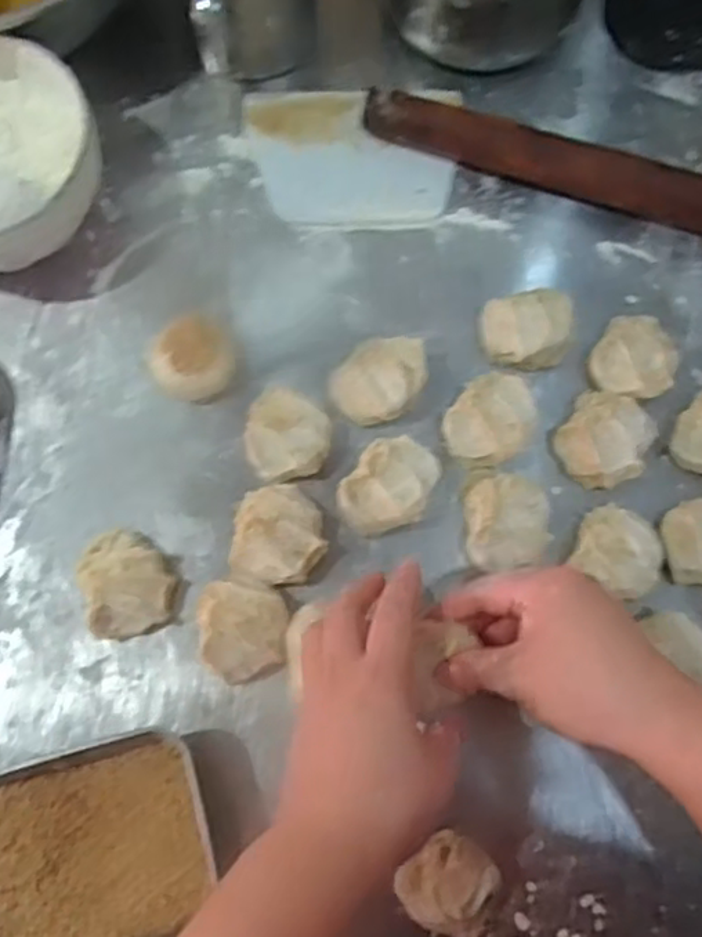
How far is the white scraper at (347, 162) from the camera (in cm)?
58.9
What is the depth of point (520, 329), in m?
0.519
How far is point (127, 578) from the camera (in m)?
0.471
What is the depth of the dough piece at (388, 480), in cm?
50.4
